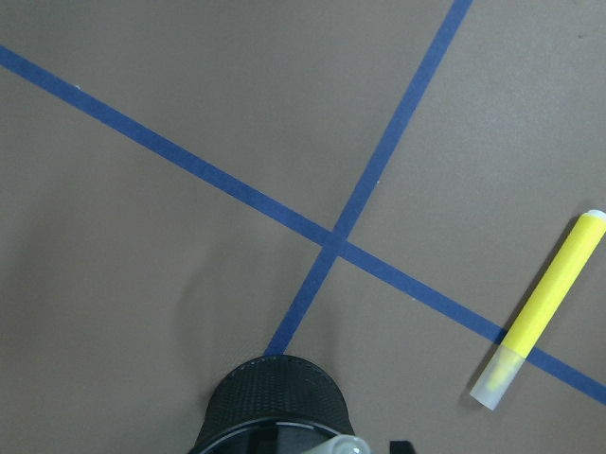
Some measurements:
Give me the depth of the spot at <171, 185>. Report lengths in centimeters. 25.1 centimeters.
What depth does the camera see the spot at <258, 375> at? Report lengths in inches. 9.2 inches.
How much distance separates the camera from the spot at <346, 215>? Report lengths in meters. 0.257 meters.
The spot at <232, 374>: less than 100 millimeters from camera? No.
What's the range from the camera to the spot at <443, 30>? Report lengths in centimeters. 26.3 centimeters.
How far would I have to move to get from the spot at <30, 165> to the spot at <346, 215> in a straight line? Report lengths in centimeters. 18.1 centimeters.
